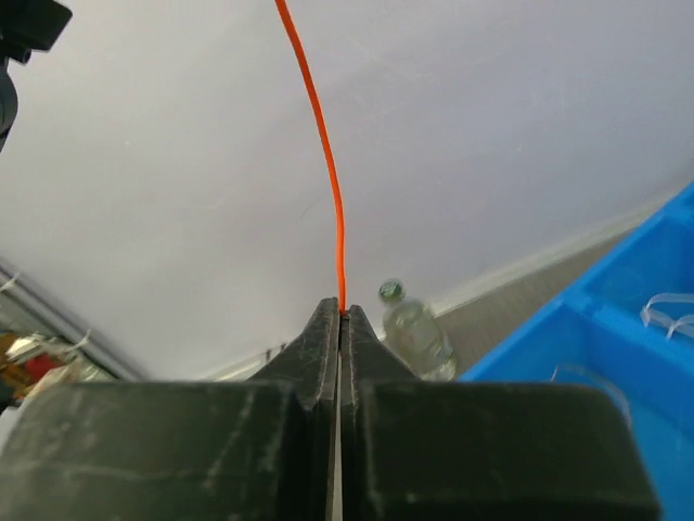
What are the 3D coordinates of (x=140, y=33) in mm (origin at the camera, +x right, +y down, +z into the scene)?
(-222, -241, 447)

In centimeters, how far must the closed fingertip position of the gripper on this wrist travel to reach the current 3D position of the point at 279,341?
61.9

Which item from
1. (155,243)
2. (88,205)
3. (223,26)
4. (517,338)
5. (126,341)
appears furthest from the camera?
(126,341)

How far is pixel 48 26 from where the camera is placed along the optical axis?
0.19m

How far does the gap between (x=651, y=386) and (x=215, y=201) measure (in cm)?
53.3

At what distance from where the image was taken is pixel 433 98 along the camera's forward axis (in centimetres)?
52.3

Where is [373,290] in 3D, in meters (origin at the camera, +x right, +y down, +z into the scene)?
(0.041, 0.049, 0.697)

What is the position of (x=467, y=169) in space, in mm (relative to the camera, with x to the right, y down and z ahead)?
(165, -125, 588)

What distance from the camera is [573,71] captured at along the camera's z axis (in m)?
0.52

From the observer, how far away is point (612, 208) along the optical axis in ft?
2.14

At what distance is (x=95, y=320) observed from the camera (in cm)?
66.9

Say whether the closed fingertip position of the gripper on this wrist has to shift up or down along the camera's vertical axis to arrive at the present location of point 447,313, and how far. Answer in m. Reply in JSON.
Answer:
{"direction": "down", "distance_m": 0.062}

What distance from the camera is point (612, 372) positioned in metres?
0.43

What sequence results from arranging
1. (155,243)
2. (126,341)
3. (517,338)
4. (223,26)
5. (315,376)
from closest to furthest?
(315,376)
(517,338)
(223,26)
(155,243)
(126,341)

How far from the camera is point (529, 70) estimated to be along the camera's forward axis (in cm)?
51.7

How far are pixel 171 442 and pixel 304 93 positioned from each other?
51.7 cm

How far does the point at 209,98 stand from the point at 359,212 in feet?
0.80

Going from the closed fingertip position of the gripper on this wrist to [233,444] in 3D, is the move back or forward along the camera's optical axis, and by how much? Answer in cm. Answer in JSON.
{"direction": "back", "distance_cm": 11.4}

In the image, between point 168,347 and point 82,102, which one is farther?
point 168,347

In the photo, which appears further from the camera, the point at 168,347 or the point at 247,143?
the point at 168,347

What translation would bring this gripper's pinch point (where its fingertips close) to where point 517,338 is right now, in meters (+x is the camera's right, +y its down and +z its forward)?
(0.171, 0.060, 0.272)

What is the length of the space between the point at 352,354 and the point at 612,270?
0.45 metres

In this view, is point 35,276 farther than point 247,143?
Yes

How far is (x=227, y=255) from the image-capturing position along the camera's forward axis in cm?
62.5

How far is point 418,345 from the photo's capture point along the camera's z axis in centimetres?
49.6

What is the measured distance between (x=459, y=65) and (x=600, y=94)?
20.1 cm

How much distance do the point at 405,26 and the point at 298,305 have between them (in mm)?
432
